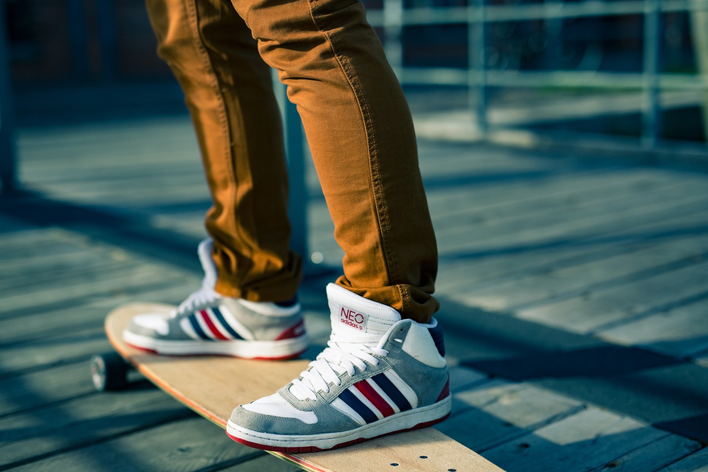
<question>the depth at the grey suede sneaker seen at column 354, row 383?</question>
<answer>142.4 cm from the camera.</answer>
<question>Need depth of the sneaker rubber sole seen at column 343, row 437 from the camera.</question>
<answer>That's 140.8 cm.</answer>
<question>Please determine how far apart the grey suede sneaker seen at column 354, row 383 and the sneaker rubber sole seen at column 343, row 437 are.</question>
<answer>About 6.9 cm.</answer>
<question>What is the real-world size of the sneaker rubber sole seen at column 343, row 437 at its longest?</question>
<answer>27.6 cm or so.</answer>
